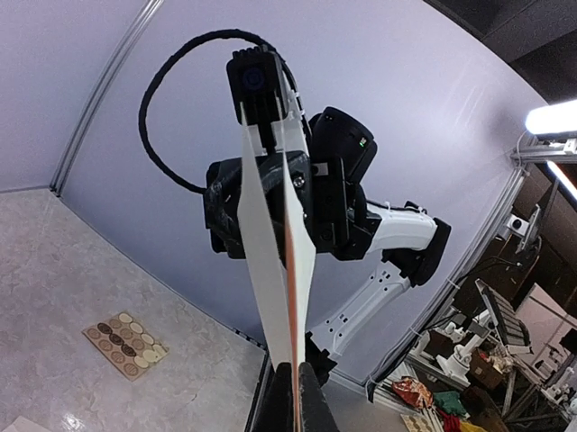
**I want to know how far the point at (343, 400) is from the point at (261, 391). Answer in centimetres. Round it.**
The point at (261, 391) lies at a distance from the point at (343, 400) of about 22 cm.

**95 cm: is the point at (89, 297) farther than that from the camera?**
no

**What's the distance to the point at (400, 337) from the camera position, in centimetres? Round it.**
The camera is separated from the point at (400, 337) by 74 cm.

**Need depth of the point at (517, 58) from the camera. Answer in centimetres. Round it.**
From the viewpoint of this photo, the point at (517, 58) is 239 cm away.

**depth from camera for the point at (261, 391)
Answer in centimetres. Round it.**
The distance from the camera to the point at (261, 391) is 54 cm.

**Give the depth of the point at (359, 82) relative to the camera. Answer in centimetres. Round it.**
Looking through the camera, the point at (359, 82) is about 67 cm away.

